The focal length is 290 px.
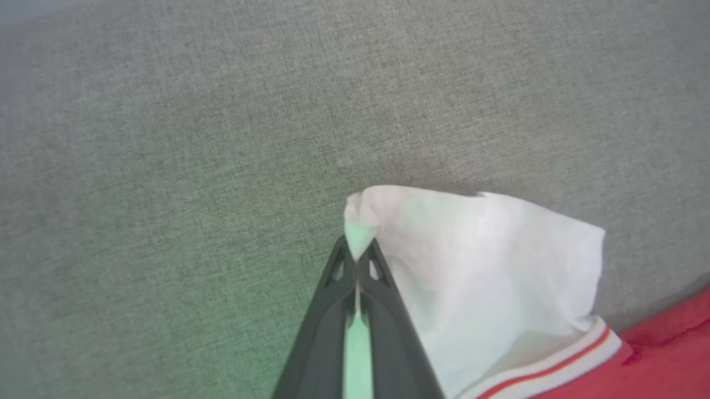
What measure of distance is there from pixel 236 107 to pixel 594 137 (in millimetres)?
157

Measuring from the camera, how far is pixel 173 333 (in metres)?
0.10

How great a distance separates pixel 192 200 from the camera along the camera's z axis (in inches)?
4.04

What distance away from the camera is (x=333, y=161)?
0.11 meters

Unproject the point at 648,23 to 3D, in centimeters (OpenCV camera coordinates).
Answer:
(15.4, -9.3, 14.1)

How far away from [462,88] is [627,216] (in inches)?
4.10

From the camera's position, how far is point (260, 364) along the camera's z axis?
104mm

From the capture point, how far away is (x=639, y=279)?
0.13 metres

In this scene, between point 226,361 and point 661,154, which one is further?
point 661,154

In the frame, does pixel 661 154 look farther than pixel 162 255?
Yes

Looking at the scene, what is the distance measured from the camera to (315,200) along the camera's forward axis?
109 mm

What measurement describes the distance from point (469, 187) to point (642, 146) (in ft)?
0.32

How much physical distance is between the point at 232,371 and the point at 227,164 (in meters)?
0.08

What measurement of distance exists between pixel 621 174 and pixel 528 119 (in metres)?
0.06

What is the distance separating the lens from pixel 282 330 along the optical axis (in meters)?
0.10

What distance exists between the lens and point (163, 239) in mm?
101

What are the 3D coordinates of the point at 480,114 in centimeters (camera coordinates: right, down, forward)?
(5.3, -3.6, 12.1)

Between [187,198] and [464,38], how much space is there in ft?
0.42

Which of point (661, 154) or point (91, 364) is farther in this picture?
point (661, 154)

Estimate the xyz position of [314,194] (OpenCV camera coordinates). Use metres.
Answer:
(-0.015, -0.002, 0.109)

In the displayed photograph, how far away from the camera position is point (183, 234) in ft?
0.33
